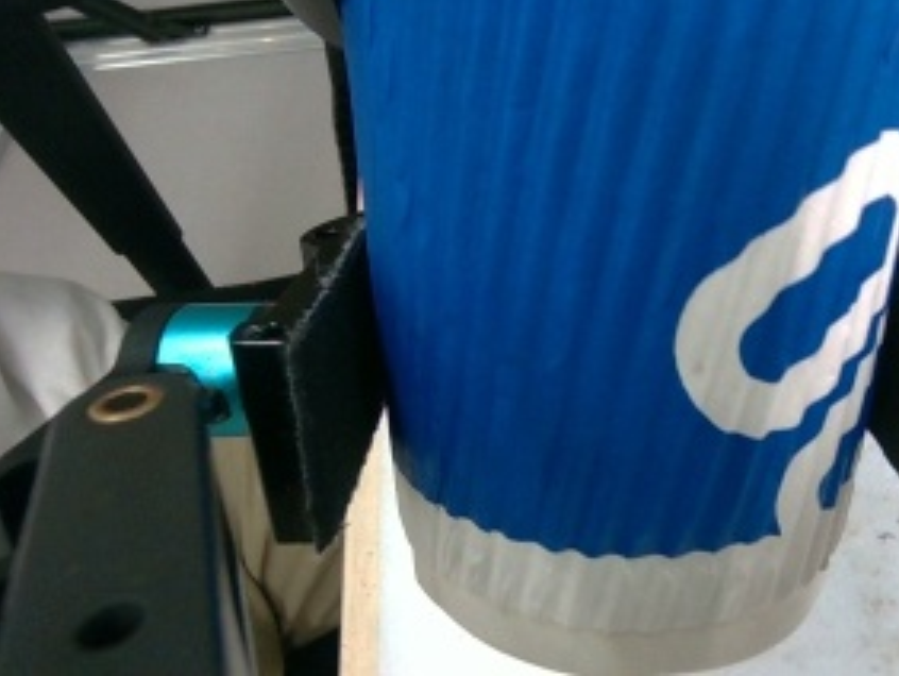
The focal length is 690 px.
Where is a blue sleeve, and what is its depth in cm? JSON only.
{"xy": [645, 247], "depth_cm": 6.6}
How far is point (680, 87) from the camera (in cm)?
6.2
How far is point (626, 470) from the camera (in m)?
0.075
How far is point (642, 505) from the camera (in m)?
0.076
